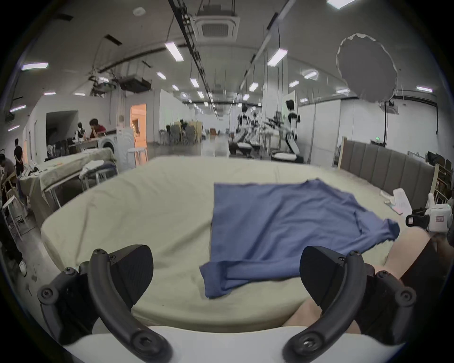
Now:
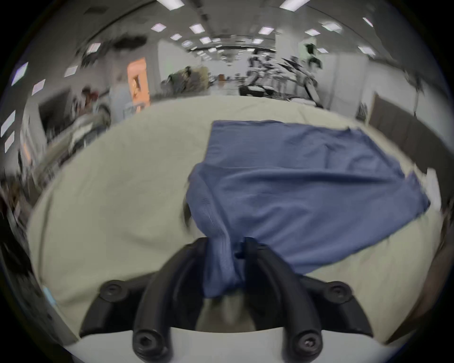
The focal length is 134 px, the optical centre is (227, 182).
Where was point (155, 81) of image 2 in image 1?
[154, 128]
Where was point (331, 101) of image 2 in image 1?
[311, 150]
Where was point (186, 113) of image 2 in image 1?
[194, 173]
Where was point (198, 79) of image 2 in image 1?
[192, 133]
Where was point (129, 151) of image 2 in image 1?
[163, 196]
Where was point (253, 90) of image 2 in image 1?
[242, 147]
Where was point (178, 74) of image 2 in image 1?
[175, 126]
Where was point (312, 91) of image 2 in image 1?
[293, 145]
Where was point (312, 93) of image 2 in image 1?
[293, 147]
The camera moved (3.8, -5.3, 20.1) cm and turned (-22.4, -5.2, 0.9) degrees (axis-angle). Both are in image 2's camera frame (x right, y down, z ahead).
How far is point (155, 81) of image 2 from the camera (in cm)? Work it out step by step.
In image 1: (154, 128)
Lens distortion: too large to triangulate
Depth by eye ≈ 483.5 cm
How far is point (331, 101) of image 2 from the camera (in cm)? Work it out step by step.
In image 1: (311, 150)
Lens distortion: too large to triangulate
Depth by eye ≈ 227.5 cm
